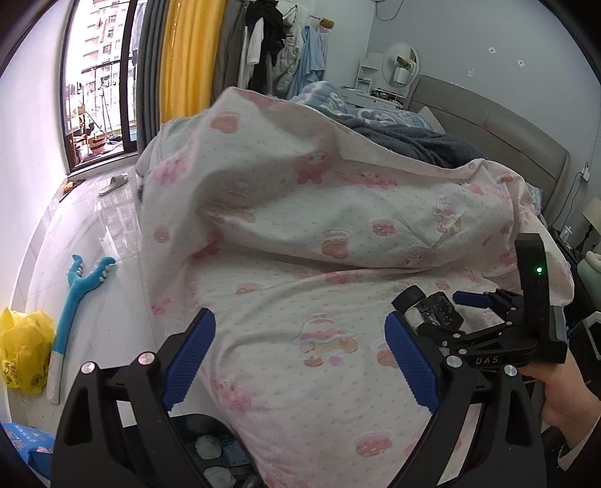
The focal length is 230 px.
> Distance between the surface at (453, 143) and the surface at (333, 312) please
42.9 cm
> How far does the camera sit from the surface at (441, 187)?
28.2 cm
> Looking at this photo, is the surface at (348, 70) farther from the camera than the surface at (333, 312)?
yes
> From the surface at (489, 299), how far is the surface at (191, 368)?
29.8 cm
> the depth at the surface at (489, 299)?
20.1 cm
> Now determine: the surface at (413, 70) or the surface at (453, 143), which is farther from the camera?
the surface at (413, 70)
